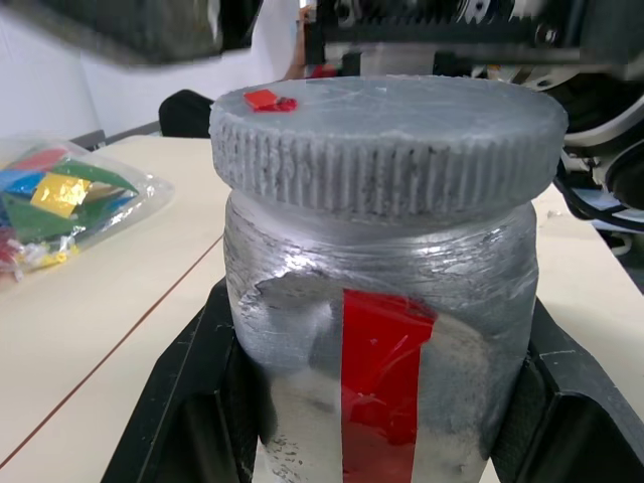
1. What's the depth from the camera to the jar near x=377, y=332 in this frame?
5.5cm or so.
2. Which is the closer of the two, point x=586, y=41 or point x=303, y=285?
Point x=303, y=285 sits closer.
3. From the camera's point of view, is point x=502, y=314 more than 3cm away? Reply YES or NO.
YES
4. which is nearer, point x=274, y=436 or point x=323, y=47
It's point x=274, y=436.
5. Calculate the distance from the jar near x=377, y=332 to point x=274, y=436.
I'd say 3.1cm.
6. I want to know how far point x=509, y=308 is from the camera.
The camera is 5.7cm from point x=509, y=308.
